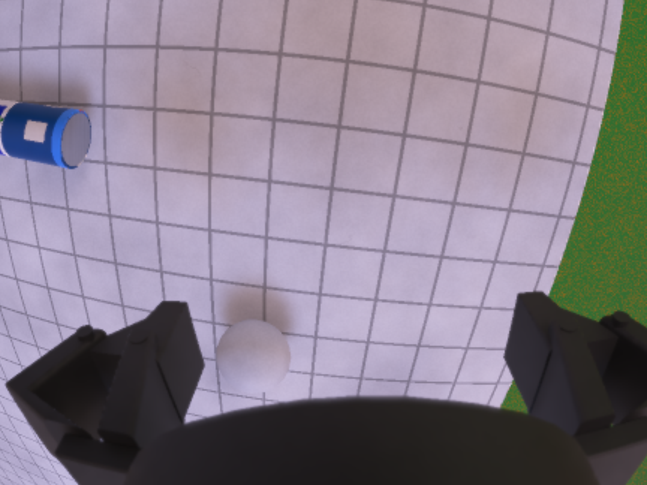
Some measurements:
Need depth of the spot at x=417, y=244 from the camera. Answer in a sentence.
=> The depth is 6.0in.
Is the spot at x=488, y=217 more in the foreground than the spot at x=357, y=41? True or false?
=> False.
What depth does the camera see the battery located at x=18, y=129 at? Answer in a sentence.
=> The depth is 4.7in.
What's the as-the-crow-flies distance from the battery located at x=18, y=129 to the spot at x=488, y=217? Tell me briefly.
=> 6.8in
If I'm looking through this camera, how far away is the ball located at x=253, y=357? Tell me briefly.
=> Estimated at 5.8in.
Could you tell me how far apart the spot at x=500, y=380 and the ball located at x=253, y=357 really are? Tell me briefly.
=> 4.5in or so.
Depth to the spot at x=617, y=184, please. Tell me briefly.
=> Roughly 38.8in from the viewpoint.
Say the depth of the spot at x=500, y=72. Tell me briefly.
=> About 4.8in.
